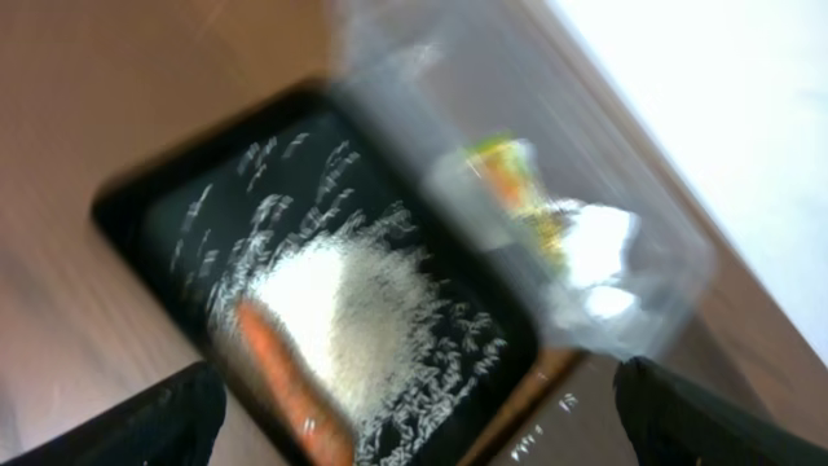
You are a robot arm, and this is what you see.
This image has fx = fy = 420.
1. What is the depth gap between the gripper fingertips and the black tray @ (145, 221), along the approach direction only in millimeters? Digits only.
183
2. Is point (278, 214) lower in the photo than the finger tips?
no
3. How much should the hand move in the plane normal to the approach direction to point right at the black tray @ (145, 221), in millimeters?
182 to the left / 44 down
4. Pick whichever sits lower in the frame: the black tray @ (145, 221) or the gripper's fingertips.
the gripper's fingertips
